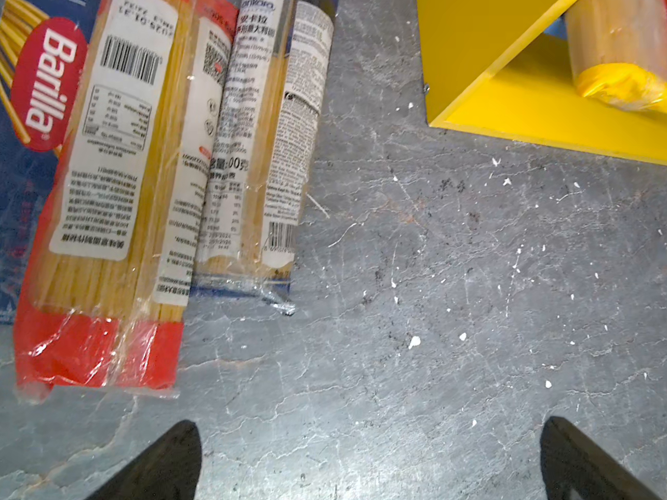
Input: Where would you grab the Barilla spaghetti box located at <9, 137>, its left or right side, to pull it out toward the nearest side edge of the image?
Output: left
Input: Would a person facing the camera need to reach to their right to get the Barilla spaghetti box located at <9, 137>?
Output: yes
